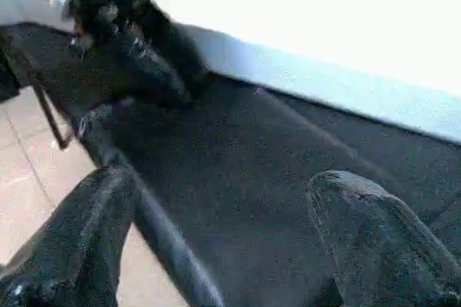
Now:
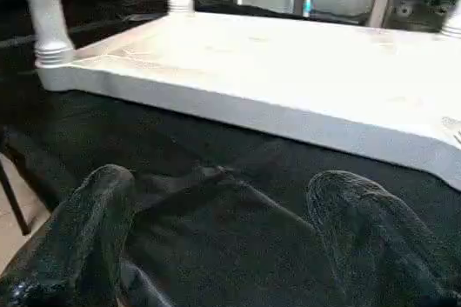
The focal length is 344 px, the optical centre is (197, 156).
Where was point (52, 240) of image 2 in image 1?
on the gripper
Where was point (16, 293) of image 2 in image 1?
on the gripper
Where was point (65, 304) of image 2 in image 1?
on the gripper
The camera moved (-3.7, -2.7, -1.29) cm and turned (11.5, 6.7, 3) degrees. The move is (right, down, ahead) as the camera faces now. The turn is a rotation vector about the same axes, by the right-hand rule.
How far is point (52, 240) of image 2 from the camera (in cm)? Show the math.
Match in image 1: it moves with the camera, so can't triangulate
Depth by eye ~ 6.9 cm
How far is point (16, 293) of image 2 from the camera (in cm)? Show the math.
Match in image 1: it moves with the camera, so can't triangulate
Depth by eye ~ 5.7 cm
